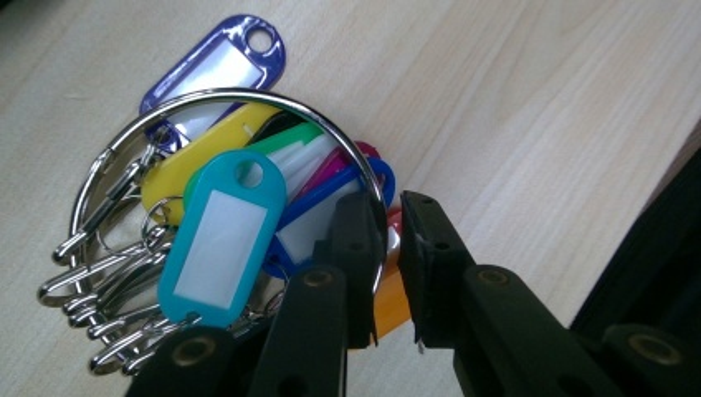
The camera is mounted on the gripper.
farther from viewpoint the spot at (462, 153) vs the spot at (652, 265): spot at (652, 265)
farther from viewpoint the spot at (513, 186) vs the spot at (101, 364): spot at (513, 186)
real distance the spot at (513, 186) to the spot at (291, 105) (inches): 3.3
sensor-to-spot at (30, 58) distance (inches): 3.7
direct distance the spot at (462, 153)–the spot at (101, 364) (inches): 5.0
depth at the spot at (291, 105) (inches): 3.8
